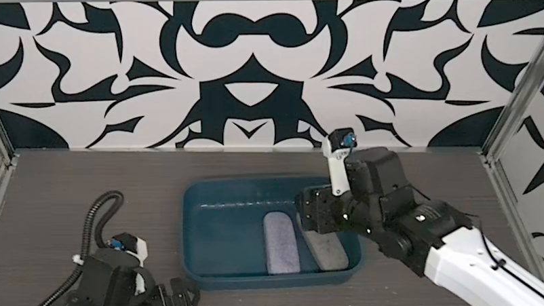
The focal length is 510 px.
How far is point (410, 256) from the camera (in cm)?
58.7
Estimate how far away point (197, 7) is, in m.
0.996
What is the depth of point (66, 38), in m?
1.039
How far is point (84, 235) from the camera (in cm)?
60.0
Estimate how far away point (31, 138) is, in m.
1.243
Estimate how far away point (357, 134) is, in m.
1.245
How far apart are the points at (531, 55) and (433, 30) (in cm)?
23.4
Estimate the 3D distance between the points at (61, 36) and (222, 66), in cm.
33.2
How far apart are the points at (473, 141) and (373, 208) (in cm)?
80.5
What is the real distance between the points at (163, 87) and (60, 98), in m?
0.238
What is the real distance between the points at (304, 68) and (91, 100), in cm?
47.6
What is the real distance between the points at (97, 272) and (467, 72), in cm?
92.8
